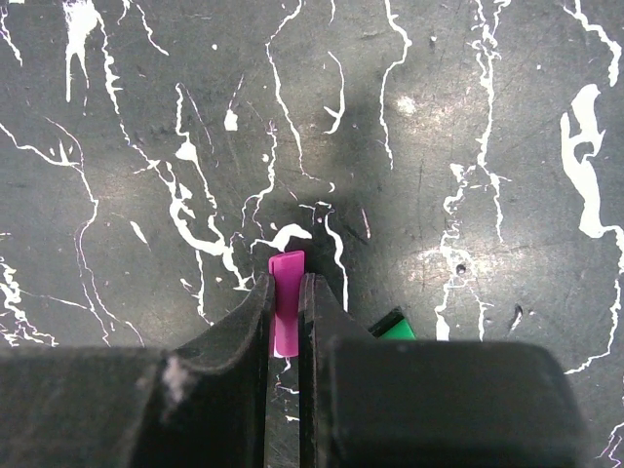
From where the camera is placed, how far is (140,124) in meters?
0.145

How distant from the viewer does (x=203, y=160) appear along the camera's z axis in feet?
0.478

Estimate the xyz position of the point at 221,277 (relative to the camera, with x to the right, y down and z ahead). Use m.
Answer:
(-0.037, 0.016, 0.156)

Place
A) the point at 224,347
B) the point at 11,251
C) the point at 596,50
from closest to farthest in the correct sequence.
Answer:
1. the point at 224,347
2. the point at 596,50
3. the point at 11,251

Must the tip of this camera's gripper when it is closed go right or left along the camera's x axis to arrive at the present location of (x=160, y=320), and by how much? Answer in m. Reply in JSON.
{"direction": "left", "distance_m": 0.057}

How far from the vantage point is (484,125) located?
0.432ft

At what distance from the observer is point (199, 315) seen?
162 mm

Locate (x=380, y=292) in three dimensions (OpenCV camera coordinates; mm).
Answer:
(27, 22, 150)

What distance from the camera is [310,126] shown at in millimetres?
138

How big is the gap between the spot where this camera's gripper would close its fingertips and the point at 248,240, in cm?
2.3

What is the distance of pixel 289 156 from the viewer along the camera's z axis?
14.2cm

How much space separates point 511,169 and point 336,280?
0.075m

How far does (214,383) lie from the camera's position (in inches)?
1.77

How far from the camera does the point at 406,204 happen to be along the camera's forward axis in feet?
0.463

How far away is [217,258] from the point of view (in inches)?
6.08

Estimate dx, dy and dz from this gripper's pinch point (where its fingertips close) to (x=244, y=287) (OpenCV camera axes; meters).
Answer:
(-0.020, 0.003, 0.007)

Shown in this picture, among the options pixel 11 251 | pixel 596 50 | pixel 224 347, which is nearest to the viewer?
pixel 224 347

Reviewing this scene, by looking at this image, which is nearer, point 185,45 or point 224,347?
point 224,347

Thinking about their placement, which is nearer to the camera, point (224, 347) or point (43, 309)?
point (224, 347)

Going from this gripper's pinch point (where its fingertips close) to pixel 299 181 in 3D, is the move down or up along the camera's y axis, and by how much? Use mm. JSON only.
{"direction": "up", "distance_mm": 38}

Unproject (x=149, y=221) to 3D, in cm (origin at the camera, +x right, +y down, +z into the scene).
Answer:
(-6.6, -0.6, 15.4)

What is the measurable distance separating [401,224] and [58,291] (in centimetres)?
14.9

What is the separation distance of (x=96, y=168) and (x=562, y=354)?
0.647 feet

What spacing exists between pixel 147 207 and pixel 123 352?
0.131 metres

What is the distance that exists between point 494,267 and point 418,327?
0.120 feet

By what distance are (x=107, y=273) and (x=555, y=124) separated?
7.11 inches
